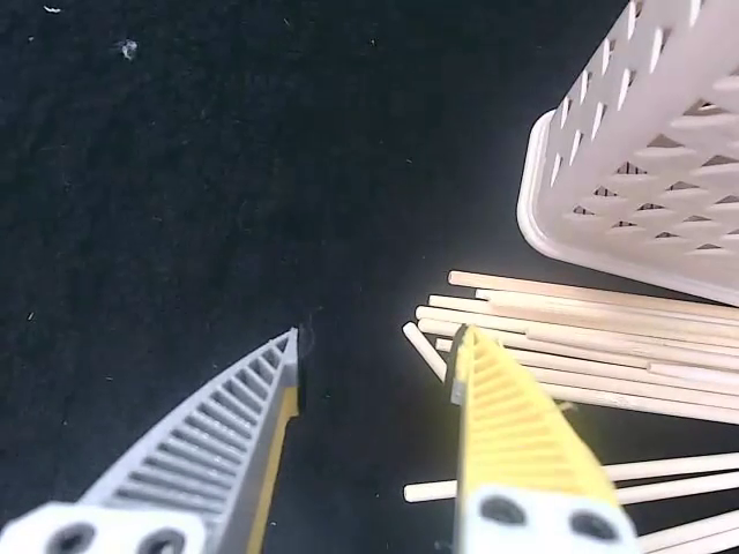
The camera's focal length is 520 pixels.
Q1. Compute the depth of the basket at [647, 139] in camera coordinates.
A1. 15 cm

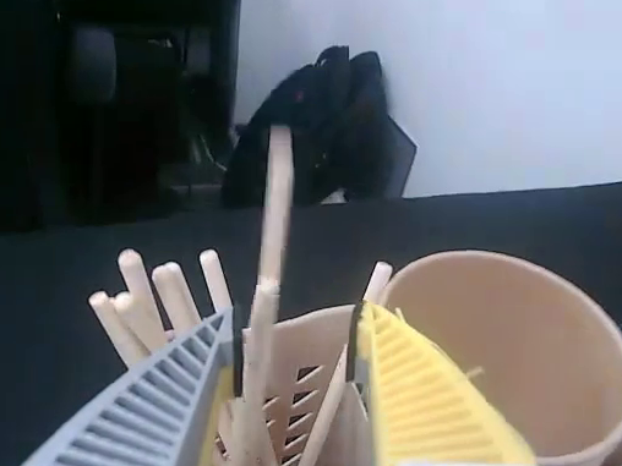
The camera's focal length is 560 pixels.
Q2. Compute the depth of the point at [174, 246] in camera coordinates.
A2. 44 cm

